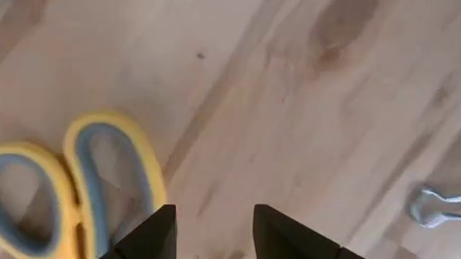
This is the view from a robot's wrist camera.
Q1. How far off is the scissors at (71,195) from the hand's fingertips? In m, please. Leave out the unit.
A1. 0.060

